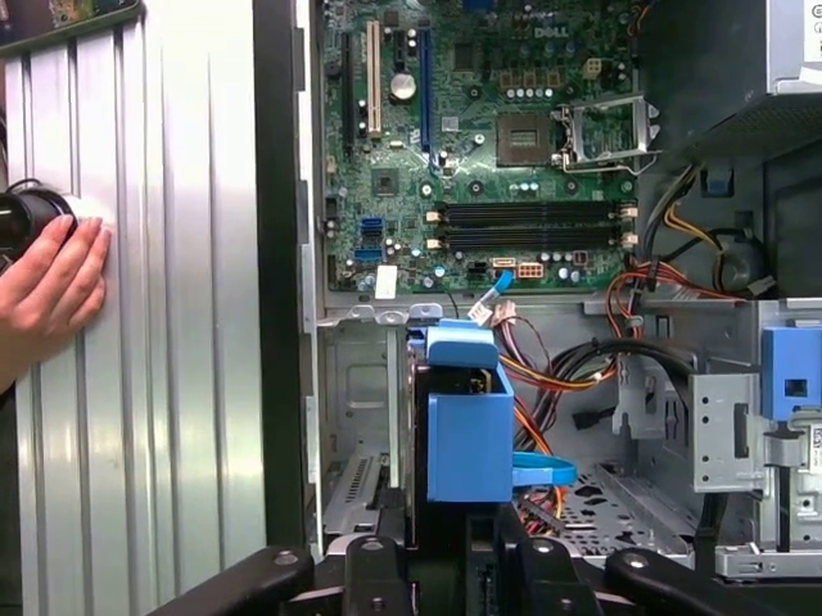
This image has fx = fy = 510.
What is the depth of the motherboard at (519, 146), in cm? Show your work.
Real span ~ 24.4 cm
Endpoints: (325, 146), (635, 146)
Apparent span = 635 - 325 = 310 px
Depth = focal length * real span / apparent span = 510 * 24.4 / 310 = 40.1 cm
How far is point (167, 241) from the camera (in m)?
0.427
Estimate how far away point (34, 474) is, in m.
0.424
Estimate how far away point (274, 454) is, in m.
0.251
